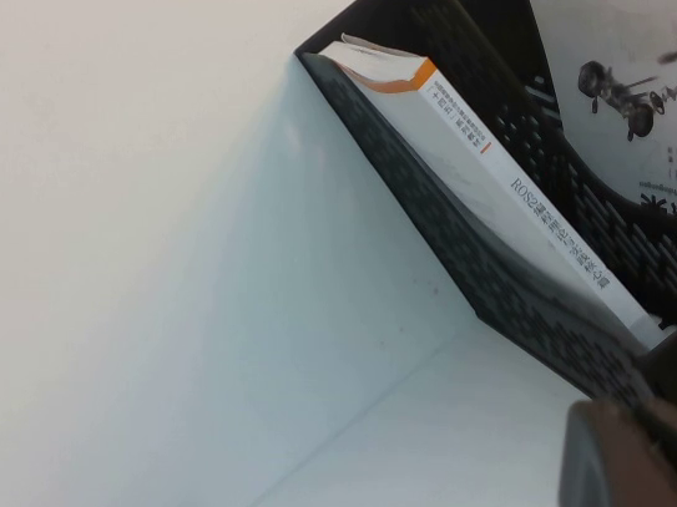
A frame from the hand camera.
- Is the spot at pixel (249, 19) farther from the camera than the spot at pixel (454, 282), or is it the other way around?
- the spot at pixel (454, 282)
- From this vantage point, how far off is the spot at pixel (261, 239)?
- roughly 548 mm
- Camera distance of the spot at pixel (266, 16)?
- roughly 515 mm
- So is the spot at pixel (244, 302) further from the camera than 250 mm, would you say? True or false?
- true
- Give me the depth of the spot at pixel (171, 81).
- roughly 501 mm
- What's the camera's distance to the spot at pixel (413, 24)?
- roughly 533 mm
